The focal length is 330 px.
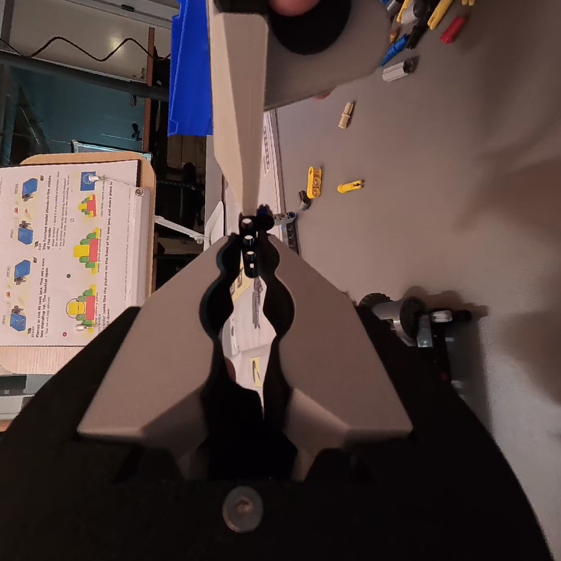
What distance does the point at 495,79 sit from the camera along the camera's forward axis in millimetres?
139

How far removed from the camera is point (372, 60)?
115 mm

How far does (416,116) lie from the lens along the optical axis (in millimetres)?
175

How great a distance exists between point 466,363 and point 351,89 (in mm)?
185

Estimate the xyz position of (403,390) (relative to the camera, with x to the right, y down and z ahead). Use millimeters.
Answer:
(26, 24, 75)

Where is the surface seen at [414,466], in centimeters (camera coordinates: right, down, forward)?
(2.3, 3.3, 6.2)

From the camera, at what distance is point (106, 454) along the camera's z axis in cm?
5.8

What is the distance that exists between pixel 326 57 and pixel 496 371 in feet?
0.42

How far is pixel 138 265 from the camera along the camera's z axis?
456mm

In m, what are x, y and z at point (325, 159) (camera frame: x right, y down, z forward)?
(0.032, -0.091, 0.255)

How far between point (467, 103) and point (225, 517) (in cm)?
17.3

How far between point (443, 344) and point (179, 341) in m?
0.11

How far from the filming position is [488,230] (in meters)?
0.14

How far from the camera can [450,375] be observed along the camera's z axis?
14.8 cm

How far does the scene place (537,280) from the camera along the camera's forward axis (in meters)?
0.12

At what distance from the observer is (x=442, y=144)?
0.16 meters
